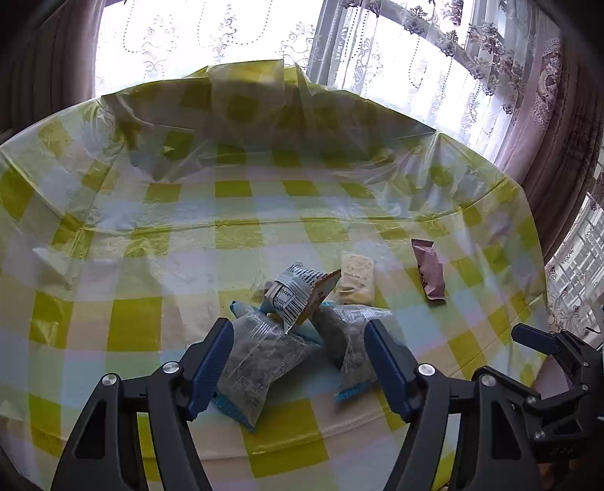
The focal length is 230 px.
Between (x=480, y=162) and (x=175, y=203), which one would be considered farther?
(x=480, y=162)

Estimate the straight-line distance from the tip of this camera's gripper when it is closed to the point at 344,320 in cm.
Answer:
4.7

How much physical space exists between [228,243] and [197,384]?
203 mm

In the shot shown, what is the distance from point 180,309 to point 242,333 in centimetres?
8.0

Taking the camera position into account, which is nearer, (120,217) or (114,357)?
(114,357)

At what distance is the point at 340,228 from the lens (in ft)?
1.03

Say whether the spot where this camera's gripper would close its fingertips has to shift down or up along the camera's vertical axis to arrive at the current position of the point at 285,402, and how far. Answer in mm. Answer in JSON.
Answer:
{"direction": "down", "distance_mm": 71}

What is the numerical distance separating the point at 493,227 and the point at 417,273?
10.17 inches

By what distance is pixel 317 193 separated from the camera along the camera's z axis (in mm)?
370

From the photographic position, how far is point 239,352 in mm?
140

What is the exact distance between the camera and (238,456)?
0.12 meters

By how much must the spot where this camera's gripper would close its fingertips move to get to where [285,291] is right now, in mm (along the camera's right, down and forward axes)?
(-8, -13, 37)

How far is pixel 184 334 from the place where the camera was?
0.17 m

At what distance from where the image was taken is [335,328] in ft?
0.54

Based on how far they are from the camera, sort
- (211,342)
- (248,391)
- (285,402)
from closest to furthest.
1. (211,342)
2. (248,391)
3. (285,402)

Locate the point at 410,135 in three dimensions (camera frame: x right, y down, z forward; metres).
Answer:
(0.287, -0.321, 0.480)

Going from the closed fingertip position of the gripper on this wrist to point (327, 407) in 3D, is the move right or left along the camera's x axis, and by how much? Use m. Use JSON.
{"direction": "right", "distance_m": 0.023}

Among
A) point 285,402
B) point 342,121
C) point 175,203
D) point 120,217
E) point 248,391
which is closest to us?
point 248,391

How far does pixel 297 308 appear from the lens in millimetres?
156

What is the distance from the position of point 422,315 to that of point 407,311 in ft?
0.07

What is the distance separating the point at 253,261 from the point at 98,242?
0.659 ft

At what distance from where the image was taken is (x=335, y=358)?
0.18m

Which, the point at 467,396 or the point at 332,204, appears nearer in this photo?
the point at 467,396

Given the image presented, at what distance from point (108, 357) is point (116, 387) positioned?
0.14 metres

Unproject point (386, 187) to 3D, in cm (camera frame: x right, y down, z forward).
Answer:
(17.9, -14.8, 42.9)

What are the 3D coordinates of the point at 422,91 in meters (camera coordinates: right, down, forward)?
(0.416, -0.567, 0.541)

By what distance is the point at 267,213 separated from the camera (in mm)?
307
